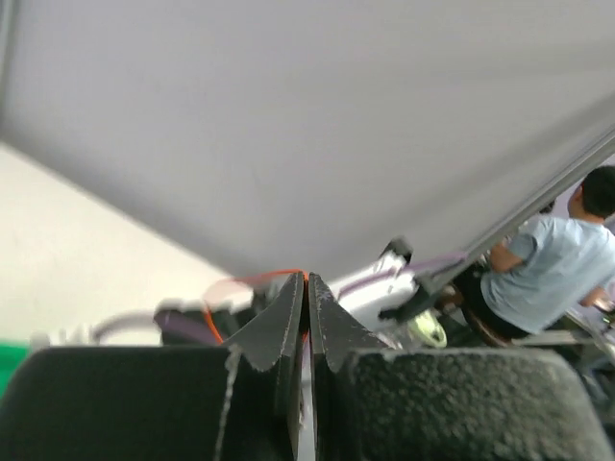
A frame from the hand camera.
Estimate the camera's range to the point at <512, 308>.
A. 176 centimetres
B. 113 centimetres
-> A. 176 centimetres
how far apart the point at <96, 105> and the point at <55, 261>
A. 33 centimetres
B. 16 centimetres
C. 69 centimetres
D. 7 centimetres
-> A. 33 centimetres
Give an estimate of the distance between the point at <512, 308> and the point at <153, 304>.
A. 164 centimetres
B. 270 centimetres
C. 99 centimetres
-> A. 164 centimetres
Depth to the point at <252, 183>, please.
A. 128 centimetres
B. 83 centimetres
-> B. 83 centimetres
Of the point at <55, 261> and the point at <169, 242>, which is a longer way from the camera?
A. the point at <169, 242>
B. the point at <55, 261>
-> A. the point at <169, 242>
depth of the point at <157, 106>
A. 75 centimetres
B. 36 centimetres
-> A. 75 centimetres
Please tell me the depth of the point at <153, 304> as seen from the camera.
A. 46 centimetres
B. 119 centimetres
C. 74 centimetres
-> C. 74 centimetres
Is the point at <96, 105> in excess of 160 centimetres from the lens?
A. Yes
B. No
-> B. No
